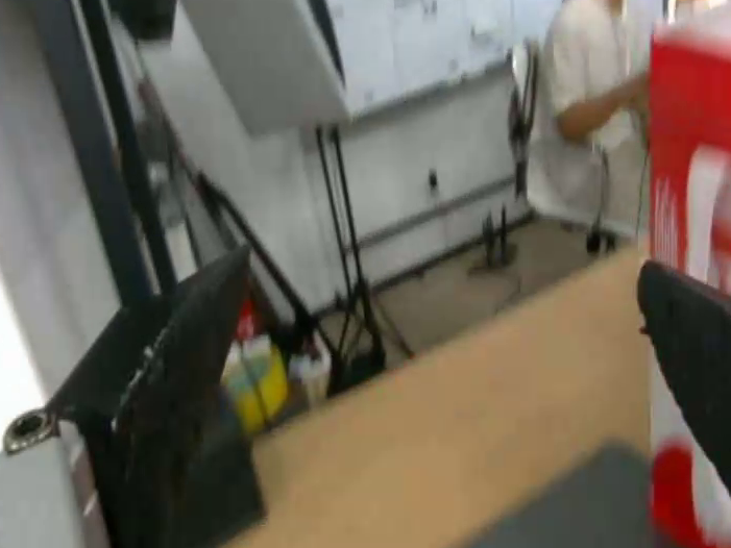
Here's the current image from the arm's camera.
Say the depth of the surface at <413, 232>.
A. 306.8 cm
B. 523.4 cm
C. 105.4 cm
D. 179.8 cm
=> A
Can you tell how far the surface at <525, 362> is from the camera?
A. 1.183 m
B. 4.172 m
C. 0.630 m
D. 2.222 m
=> C
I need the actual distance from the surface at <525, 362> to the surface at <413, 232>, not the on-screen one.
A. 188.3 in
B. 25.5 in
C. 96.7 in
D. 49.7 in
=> C
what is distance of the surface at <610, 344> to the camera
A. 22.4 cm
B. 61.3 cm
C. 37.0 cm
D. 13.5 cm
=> B
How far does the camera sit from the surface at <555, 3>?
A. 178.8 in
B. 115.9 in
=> B
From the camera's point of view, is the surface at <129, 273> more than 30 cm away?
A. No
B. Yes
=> B
